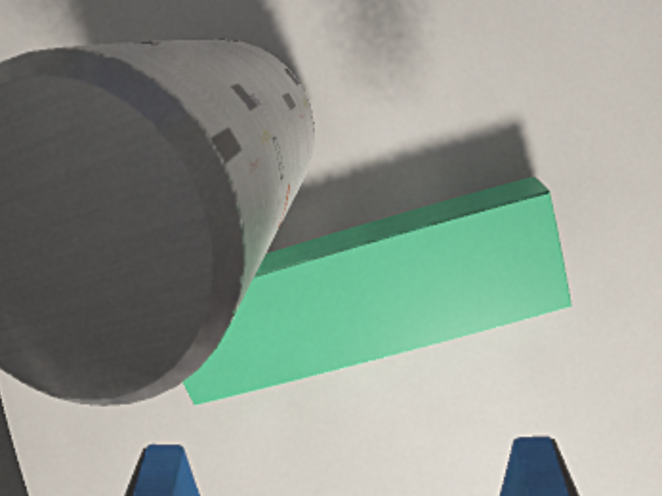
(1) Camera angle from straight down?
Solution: 20°.
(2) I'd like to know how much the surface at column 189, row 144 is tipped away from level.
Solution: 45°.
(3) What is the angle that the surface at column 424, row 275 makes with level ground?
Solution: 0°.
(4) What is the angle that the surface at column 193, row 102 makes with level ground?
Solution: 89°.
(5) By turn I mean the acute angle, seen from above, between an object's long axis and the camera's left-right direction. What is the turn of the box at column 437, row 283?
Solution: 19°.
